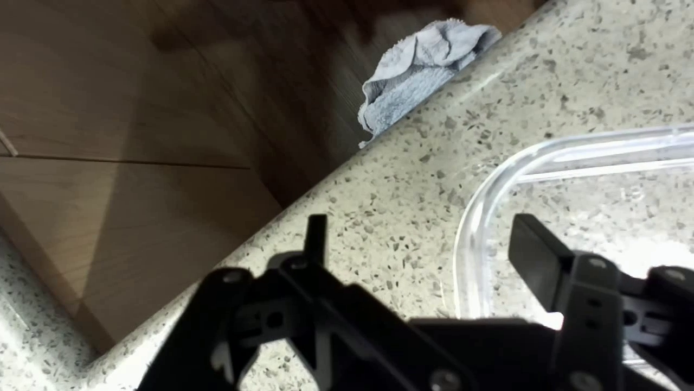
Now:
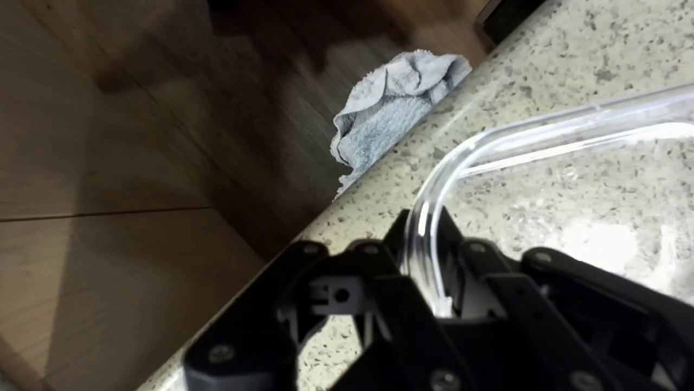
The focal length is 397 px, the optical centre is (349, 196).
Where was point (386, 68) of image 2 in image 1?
[416, 36]
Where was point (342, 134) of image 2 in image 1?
[370, 102]
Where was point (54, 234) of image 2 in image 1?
[102, 176]
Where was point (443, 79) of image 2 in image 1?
[473, 50]
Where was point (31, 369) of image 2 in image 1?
[71, 289]
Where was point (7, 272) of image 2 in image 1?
[58, 204]
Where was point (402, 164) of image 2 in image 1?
[412, 130]
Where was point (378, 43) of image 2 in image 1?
[429, 15]
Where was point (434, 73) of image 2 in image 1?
[464, 43]
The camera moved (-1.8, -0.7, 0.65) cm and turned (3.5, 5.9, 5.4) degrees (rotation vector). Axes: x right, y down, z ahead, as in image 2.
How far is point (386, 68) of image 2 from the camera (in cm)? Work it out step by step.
In image 1: (416, 36)
Lens distortion: small
Corrected for the turn = (416, 36) rotated by (-3.5, -5.9, -5.4) degrees = (360, 61)
Parallax in x = 360 - 386 = -26 px
Pixels from centre = 360 - 349 = 11 px
Depth = (focal length * move right - pixels from centre * move ahead) / parallax = (397 * (-1.8) - 11 * 0.65) / (-26) = (-714.6 - 7.15) / (-26) = -721.75 / (-26) = 27.8 cm
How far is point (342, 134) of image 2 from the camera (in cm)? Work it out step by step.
In image 1: (370, 102)
Lens distortion: small
Corrected for the turn = (370, 102) rotated by (-3.5, -5.9, -5.4) degrees = (321, 128)
Parallax in x = 321 - 342 = -21 px
Pixels from centre = 321 - 349 = -28 px
Depth = (focal length * move right - pixels from centre * move ahead) / parallax = (397 * (-1.8) - (-28) * 0.65) / (-21) = (-714.6 - (-18.2)) / (-21) = -696.4 / (-21) = 33.2 cm
